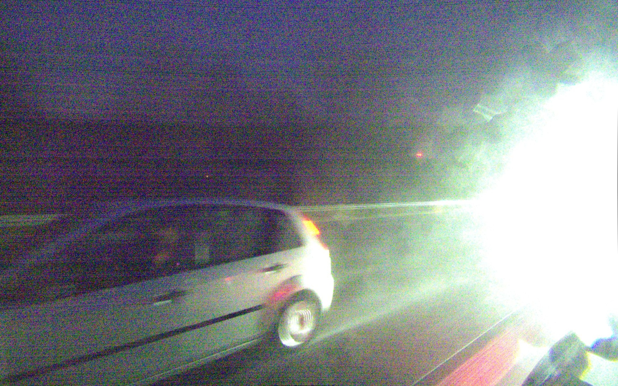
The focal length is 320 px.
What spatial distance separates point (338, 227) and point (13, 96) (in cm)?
1455

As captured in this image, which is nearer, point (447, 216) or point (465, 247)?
point (465, 247)

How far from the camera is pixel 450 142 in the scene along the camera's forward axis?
131ft

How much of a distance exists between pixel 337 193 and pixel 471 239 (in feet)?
53.9

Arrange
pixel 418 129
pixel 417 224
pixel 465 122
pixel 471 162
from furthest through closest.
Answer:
pixel 471 162
pixel 465 122
pixel 418 129
pixel 417 224

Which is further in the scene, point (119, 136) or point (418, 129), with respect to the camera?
point (418, 129)

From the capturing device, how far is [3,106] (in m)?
14.0

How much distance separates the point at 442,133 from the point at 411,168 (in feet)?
27.5

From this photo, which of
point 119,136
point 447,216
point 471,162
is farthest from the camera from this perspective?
point 471,162

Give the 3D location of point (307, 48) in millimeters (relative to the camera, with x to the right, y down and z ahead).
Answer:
(9, -518, 1217)

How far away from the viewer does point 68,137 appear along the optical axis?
51.7 feet

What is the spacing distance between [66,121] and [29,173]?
4017mm

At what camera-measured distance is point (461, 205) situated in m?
28.4

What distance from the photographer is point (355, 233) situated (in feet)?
36.1

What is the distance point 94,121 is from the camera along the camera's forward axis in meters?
19.3

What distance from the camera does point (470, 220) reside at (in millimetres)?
16366

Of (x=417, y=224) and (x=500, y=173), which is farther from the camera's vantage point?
(x=500, y=173)

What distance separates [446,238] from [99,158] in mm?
16720

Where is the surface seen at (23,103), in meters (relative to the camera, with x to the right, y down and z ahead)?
(-12.12, -3.54, 13.76)

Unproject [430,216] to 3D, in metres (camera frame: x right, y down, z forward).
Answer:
(7.34, 1.52, 18.72)

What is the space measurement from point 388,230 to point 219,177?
41.3ft

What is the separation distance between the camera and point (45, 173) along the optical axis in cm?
1433

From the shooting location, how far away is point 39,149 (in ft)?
50.8
